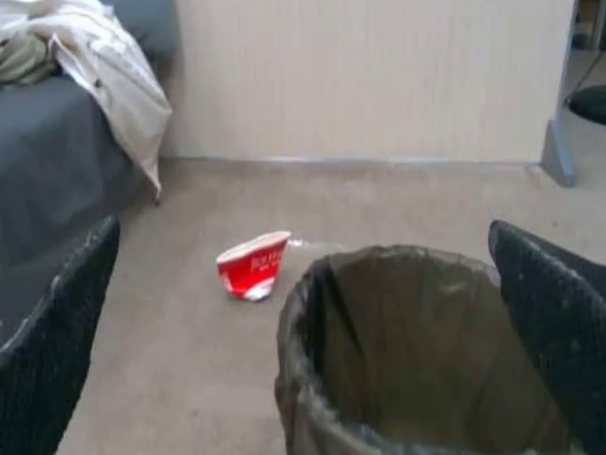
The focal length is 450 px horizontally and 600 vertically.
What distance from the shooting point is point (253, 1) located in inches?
50.44

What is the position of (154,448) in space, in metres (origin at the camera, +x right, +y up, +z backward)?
(-0.205, -0.229, -0.598)

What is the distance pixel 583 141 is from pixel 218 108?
1.175 m

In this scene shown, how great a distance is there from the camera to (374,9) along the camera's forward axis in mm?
1277

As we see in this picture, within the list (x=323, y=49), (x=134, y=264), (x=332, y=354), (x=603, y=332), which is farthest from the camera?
(x=323, y=49)

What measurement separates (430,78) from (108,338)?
101.7cm

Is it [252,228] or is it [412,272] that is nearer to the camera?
[412,272]

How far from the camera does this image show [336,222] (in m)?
1.120

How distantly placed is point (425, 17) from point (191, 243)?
2.598ft

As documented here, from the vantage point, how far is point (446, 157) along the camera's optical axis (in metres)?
1.398

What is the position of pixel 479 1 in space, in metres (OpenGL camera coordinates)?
(0.470, 0.456, -1.263)

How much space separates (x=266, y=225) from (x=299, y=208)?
0.112 m

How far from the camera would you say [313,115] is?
4.515 feet

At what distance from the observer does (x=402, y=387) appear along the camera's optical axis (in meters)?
0.528

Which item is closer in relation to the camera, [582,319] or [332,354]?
[582,319]

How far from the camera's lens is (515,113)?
135.0 centimetres

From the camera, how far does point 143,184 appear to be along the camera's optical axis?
1243 millimetres

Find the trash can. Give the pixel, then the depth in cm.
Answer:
(419, 395), 52.9 cm
